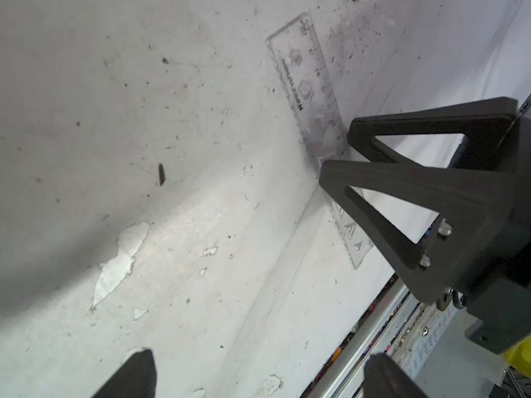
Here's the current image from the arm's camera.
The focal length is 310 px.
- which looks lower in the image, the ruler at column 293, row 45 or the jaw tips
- The jaw tips are lower in the image.
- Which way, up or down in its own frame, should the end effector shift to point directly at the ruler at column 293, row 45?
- It's up in the gripper's frame.
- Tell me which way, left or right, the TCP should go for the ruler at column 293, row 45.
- Right.
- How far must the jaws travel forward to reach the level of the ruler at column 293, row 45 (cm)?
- I'd say 10.7 cm.
